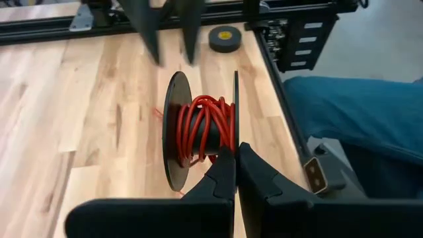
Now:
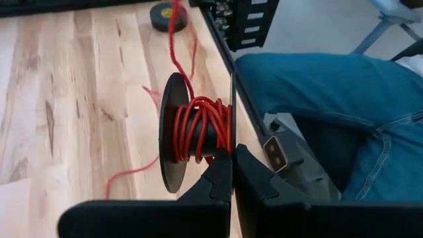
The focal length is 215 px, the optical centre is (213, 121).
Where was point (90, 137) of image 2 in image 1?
[147, 138]
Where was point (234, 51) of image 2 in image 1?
[283, 72]
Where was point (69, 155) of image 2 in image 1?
[130, 150]
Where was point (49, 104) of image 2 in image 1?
[119, 107]
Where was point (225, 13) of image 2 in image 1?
[277, 36]
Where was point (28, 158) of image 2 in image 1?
[100, 149]
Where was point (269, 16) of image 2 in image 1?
[321, 41]
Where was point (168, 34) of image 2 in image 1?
[222, 53]
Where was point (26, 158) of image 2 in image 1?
[98, 149]
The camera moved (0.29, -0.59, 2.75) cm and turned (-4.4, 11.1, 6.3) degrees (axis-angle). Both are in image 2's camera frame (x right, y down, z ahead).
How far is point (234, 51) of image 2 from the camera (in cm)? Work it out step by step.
Same point in image 1: (283, 72)
Lens distortion: small
Without the rotation = (283, 72) rotated by (4.4, -11.1, -6.3) degrees = (234, 52)
Parallax in y = 52 - 51 = 1 px, too small to triangulate
Depth by eye ~ 68.0 cm
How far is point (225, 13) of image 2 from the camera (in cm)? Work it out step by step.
Same point in image 1: (277, 36)
Lens distortion: small
Without the rotation = (277, 36) rotated by (4.4, -11.1, -6.3) degrees = (225, 15)
Parallax in y = 15 - 13 = 2 px, too small to triangulate
Depth by eye ~ 57.9 cm
